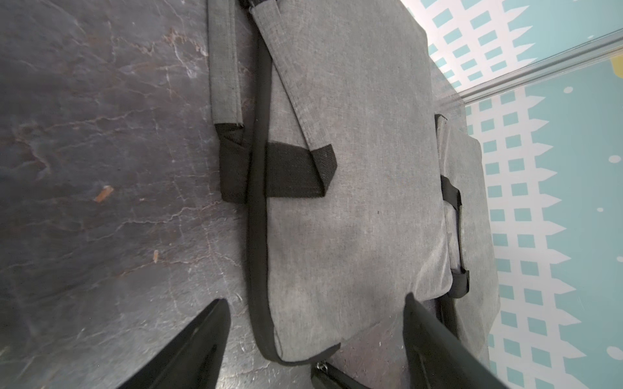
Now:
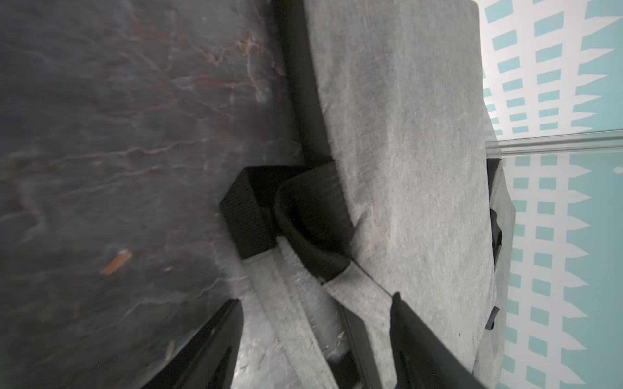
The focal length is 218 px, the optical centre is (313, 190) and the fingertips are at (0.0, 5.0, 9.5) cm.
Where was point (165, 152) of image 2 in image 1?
[123, 119]
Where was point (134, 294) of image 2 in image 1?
[120, 215]
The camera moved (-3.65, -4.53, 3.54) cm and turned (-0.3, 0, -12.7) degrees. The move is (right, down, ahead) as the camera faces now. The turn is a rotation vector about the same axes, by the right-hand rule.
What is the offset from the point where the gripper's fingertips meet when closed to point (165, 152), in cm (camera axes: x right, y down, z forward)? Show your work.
Match in image 1: (123, 119)
Lens distortion: small
Corrected for the turn = (123, 119) rotated by (0.3, 0, 12.7) degrees = (143, 78)
Parallax in y = 78 - 152 = -74 px
Pixels from centre = 78 - 190 = -112 px
Depth = (focal length × move down - pixels from centre × move ahead) / parallax = (218 × (-4.53) - (-112) × 3.54) / (-74) = (-987.54 - (-396.48)) / (-74) = -591.06 / (-74) = 8.0 cm
Right of the camera = (x - centre x) × depth / focal length = (165 - 313) × 8.0 / 218 = -5.4 cm
Down from the camera = (y - centre y) × depth / focal length = (152 - 190) × 8.0 / 218 = -1.4 cm
From the fingertips = (right, down, depth) - fingertips = (-5.4, -1.4, 8.0) - (0.0, 5.0, 9.5) = (-5.4, -6.4, -1.5) cm
Between the fingers? no
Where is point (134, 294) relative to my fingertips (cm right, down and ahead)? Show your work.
Match in image 1: (120, 215)
Lens distortion: small
Corrected for the turn = (120, 215) rotated by (0.3, 0, 12.7) degrees = (119, 171)
Parallax in y = 171 - 294 = -123 px
Pixels from centre = 171 - 190 = -19 px
Depth = (focal length × move down - pixels from centre × move ahead) / parallax = (218 × (-4.53) - (-19) × 3.54) / (-123) = (-987.54 - (-67.26)) / (-123) = -920.28 / (-123) = 7.5 cm
Right of the camera ≈ -6.2 cm
Down from the camera ≈ 3.4 cm
From the fingertips = (right, down, depth) - fingertips = (-6.2, 3.4, 7.5) - (0.0, 5.0, 9.5) = (-6.2, -1.6, -2.0) cm
Between the fingers? no
